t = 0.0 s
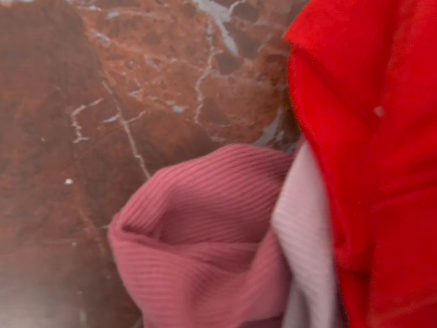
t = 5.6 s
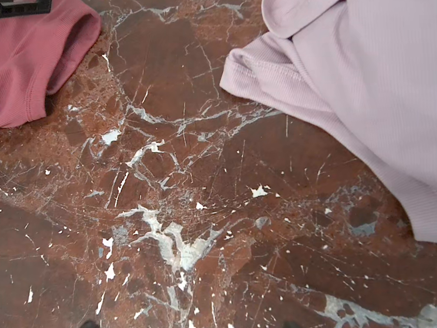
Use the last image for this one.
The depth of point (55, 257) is 25.9 cm.
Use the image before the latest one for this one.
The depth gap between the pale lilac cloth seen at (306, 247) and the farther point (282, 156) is 2.5 cm.
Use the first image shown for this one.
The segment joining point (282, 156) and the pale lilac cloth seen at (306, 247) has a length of 3.4 cm.
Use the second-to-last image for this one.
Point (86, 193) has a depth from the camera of 9.7 cm.
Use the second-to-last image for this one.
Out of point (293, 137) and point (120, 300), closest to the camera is point (120, 300).
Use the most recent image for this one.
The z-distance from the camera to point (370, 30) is 19.0 cm.
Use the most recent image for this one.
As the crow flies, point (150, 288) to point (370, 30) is 23.0 cm.
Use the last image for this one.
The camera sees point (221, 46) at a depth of 29.8 cm.
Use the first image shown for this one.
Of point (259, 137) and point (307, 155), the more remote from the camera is point (259, 137).
